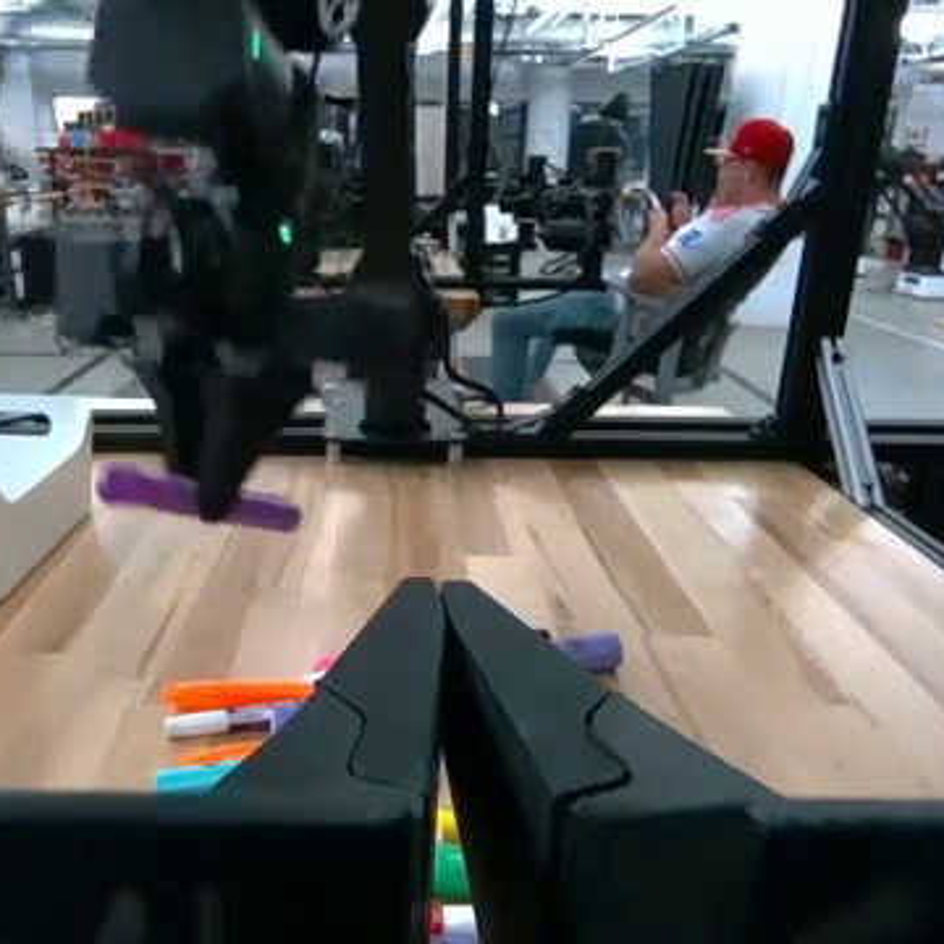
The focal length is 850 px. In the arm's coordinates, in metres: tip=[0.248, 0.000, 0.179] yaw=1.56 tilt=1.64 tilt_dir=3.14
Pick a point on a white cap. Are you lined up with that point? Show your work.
White cap: pixel (205, 722)
Going straight down, the gripper lands: below the image
Offset right in the image ≈ -0.089 m
Offset up in the image ≈ 0.245 m
Image right, in the arm's axes = (cos(yaw), sin(yaw)) = (cos(1.56), sin(1.56)) = (0.011, 1.000)
Image up, in the arm's axes = (-sin(yaw), cos(yaw)) = (-1.000, 0.011)
Move = offset right × image right + offset up × image up = -0.089 × (0.011, 1.000) + 0.245 × (-1.000, 0.011) = (-0.246, -0.086) m
Target = tip + move = (0.248, 0.000) + (-0.246, -0.086) = (0.002, -0.086) m
Length of the move = √((-0.246)² + (-0.086)²) = 0.261 m
Lined up (within 0.02 m)? 0.261 ≥ 0.02, so no
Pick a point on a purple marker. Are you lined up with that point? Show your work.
Purple marker: pixel (166, 494)
Going straight down, the gripper lands: below the image
Offset right in the image ≈ -0.110 m
Offset up in the image ≈ 0.285 m
Image right, in the arm's axes = (cos(yaw), sin(yaw)) = (cos(1.56), sin(1.56)) = (0.011, 1.000)
Image up, in the arm's axes = (-sin(yaw), cos(yaw)) = (-1.000, 0.011)
Move = offset right × image right + offset up × image up = -0.110 × (0.011, 1.000) + 0.285 × (-1.000, 0.011) = (-0.286, -0.107) m
Target = tip + move = (0.248, 0.000) + (-0.286, -0.107) = (-0.038, -0.107) m
Length of the move = √((-0.286)² + (-0.107)²) = 0.305 m
Lined up (within 0.02 m)? 0.305 ≥ 0.02, so no
